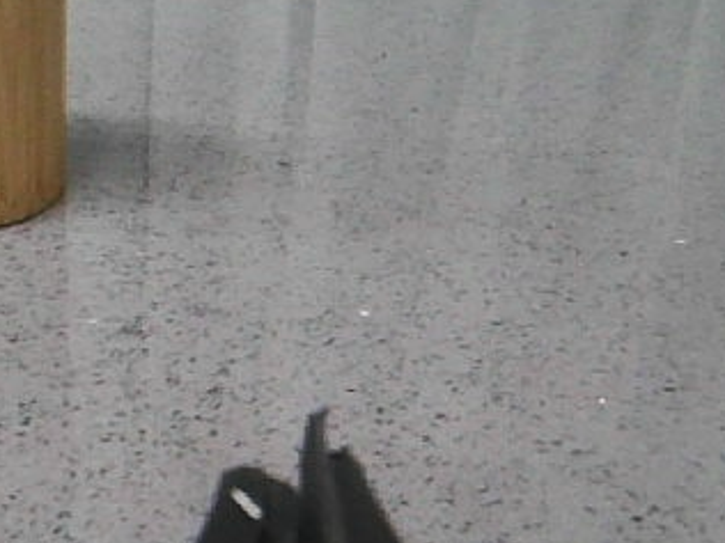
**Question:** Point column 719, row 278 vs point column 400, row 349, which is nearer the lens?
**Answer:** Point column 400, row 349.

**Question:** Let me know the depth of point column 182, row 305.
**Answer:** Approximately 12.5 in.

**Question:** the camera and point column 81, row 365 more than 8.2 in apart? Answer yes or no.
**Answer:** Yes.

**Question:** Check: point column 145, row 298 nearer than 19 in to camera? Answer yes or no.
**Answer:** Yes.

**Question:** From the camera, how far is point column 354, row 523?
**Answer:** Approximately 3.9 in.

